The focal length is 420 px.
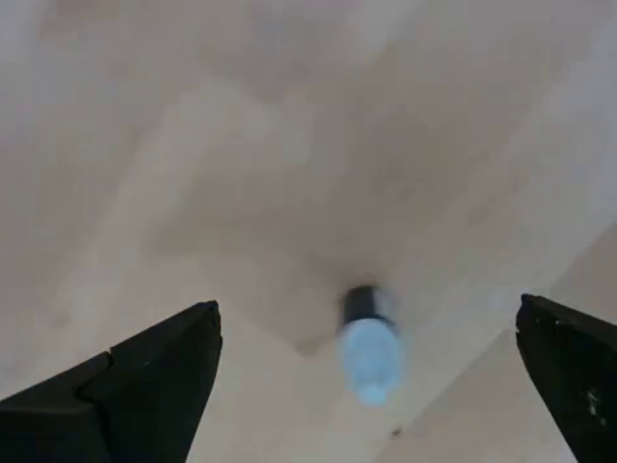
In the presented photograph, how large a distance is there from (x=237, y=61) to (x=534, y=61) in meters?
0.077

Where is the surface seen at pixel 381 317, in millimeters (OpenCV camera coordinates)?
(23, 27, 132)

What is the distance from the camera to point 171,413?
8.0 cm

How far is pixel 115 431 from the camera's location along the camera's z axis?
6.4cm

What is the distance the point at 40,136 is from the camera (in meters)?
0.123

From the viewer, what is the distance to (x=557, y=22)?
0.102 m

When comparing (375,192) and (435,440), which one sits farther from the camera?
(435,440)

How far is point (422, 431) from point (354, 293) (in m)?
0.060

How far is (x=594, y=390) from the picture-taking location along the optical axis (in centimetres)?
7.5

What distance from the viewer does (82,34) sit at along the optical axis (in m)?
0.113

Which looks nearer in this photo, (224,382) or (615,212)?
(615,212)

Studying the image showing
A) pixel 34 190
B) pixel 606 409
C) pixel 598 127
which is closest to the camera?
pixel 606 409

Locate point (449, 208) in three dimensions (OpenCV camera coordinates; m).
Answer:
(0.041, -0.006, 0.118)

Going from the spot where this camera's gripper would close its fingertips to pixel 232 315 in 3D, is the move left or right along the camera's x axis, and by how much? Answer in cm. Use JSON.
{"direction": "left", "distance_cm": 4.0}

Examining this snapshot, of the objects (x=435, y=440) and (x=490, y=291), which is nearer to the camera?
(x=490, y=291)

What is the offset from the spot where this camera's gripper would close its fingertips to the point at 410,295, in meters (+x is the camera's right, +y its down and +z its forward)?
(0.017, -0.001, 0.020)

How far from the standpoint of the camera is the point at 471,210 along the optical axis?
0.118m

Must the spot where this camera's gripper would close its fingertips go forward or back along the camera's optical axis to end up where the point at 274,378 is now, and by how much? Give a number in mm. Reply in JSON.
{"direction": "forward", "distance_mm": 35}

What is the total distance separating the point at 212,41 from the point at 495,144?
8.0 cm

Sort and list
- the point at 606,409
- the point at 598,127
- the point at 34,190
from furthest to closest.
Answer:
the point at 34,190 > the point at 598,127 > the point at 606,409

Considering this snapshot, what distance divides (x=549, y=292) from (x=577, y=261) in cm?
1.2

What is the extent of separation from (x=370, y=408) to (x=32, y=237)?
12.5cm

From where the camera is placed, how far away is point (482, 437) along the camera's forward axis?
144 mm

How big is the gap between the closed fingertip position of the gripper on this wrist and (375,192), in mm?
33

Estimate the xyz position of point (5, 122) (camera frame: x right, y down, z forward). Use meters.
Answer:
(-0.087, -0.031, 0.123)

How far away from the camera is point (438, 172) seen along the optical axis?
0.115 meters

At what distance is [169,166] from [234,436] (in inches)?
3.97
